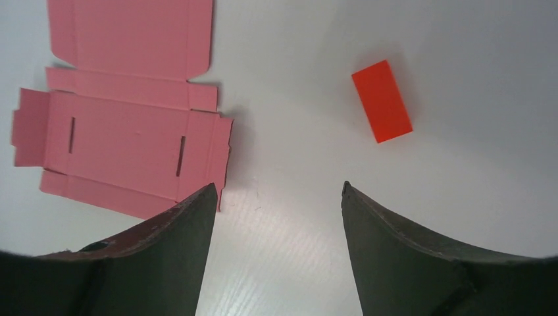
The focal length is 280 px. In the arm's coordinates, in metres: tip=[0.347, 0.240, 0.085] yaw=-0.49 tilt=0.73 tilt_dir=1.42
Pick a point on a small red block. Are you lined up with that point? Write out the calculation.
Small red block: at (374, 80)
Where the gripper would land if it went straight down: (307, 160)
Gap right in the picture ≈ 0.046 m
Gap up in the picture ≈ 0.058 m
Picture right, in the arm's axes = (cos(yaw), sin(yaw)) = (cos(-0.49), sin(-0.49)) = (0.882, -0.471)
Picture up, in the arm's axes = (-sin(yaw), cos(yaw)) = (0.471, 0.882)
Move = gap right · picture right + gap up · picture up = 0.046 · (0.882, -0.471) + 0.058 · (0.471, 0.882) = (0.068, 0.029) m
New position = tip + move = (0.347, 0.240) + (0.068, 0.029) = (0.415, 0.269) m
Distance to move = √(0.068² + 0.029²) = 0.074 m
Lined up (within 0.02 m)? 0.074 ≥ 0.02, so no
